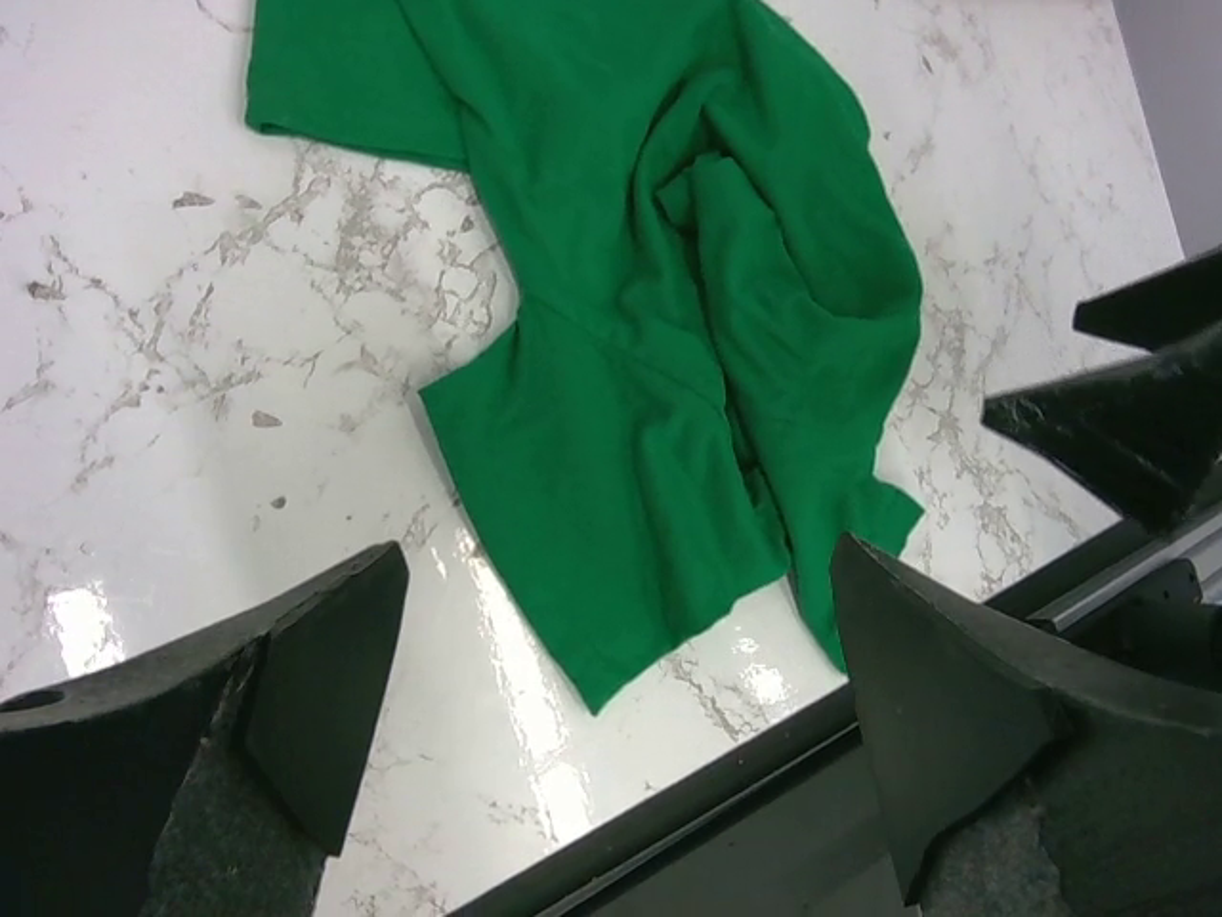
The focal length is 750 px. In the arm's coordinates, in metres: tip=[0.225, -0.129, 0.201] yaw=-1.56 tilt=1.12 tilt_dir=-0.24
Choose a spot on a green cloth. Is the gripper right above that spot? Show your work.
Green cloth: pixel (659, 444)
Spot straight below the gripper: (418, 577)
Offset right in the picture: about 0.107 m
Offset up in the picture: about 0.063 m
Picture right, in the arm's axes = (cos(yaw), sin(yaw)) = (cos(-1.56), sin(-1.56)) = (0.011, -1.000)
Picture up, in the arm's axes = (-sin(yaw), cos(yaw)) = (1.000, 0.011)
Move = offset right * picture right + offset up * picture up = 0.107 * (0.011, -1.000) + 0.063 * (1.000, 0.011) = (0.064, -0.106) m
Goal = tip + move = (0.225, -0.129) + (0.064, -0.106) = (0.289, -0.235) m
Length of the move = sqrt(0.064^2 + (-0.106)^2) = 0.124 m
Lined up (within 0.02 m)? 0.124 >= 0.02, so no
